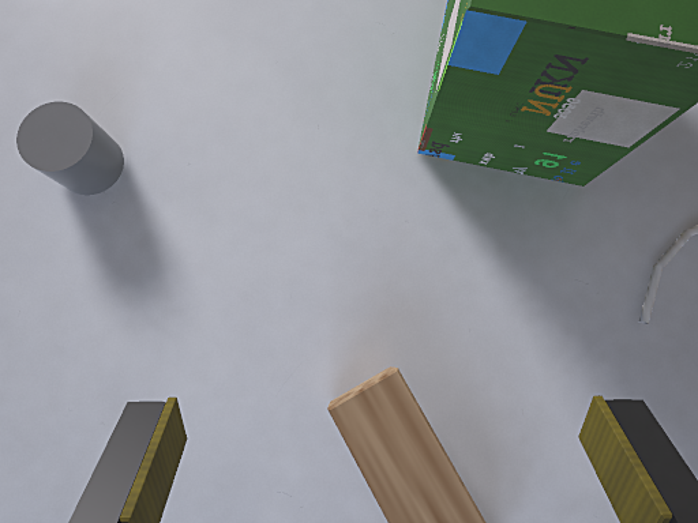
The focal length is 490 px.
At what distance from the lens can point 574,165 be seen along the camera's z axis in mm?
215

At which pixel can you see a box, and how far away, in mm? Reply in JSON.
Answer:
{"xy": [558, 82], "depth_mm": 162}

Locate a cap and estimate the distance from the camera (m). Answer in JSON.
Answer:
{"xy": [70, 149], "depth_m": 0.204}

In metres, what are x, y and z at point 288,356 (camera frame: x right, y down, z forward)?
(-0.027, 0.042, 0.218)

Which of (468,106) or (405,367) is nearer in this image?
(468,106)

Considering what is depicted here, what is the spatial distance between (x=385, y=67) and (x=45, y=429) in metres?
0.227

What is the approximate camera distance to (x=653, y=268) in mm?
224

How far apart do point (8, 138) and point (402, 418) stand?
0.225 m

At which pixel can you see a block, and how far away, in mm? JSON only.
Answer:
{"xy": [401, 454], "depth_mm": 177}

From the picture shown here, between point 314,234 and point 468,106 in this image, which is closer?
point 468,106

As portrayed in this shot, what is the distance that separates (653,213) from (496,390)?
113 mm

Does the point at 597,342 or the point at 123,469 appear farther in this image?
the point at 597,342

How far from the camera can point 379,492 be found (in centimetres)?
17.4

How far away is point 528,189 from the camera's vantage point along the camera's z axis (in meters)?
0.234

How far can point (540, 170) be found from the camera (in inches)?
8.93

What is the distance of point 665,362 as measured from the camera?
0.715 ft

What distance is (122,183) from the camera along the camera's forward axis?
0.233 meters

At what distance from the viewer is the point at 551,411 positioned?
21.4 centimetres

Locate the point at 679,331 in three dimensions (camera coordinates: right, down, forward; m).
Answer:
(0.148, 0.031, 0.221)

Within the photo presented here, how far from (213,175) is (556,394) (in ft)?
0.608
